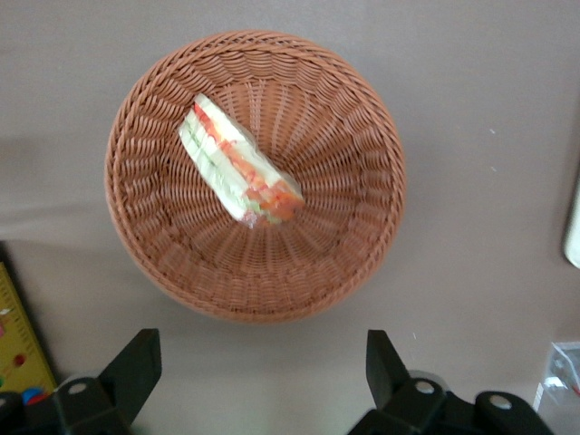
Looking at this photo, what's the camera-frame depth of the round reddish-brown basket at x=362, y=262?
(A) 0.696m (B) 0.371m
B
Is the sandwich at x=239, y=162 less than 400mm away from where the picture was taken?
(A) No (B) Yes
B
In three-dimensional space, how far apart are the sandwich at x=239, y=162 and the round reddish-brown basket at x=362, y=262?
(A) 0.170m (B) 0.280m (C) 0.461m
A
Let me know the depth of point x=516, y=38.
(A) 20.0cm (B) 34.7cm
B
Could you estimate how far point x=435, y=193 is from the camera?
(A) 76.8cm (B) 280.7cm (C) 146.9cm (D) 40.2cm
D
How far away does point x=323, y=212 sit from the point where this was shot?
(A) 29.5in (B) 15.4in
B
